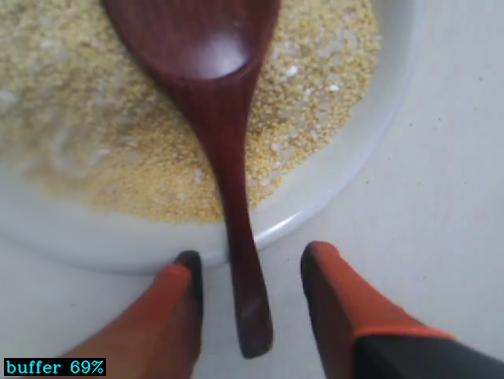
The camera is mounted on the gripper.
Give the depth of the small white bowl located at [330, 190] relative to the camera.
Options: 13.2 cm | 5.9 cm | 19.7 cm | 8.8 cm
13.2 cm
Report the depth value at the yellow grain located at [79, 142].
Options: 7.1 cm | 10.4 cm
10.4 cm
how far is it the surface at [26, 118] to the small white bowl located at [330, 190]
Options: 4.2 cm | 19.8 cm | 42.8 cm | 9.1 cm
9.1 cm
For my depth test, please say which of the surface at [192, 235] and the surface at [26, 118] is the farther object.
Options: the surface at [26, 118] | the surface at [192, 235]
the surface at [192, 235]
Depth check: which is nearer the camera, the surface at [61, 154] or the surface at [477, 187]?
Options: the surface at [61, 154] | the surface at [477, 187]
the surface at [61, 154]
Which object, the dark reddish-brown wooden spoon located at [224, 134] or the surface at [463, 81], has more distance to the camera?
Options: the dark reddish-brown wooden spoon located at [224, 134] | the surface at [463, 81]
the surface at [463, 81]
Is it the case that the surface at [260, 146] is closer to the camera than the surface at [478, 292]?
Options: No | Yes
Yes
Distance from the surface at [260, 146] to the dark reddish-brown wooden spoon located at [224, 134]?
2.0 cm
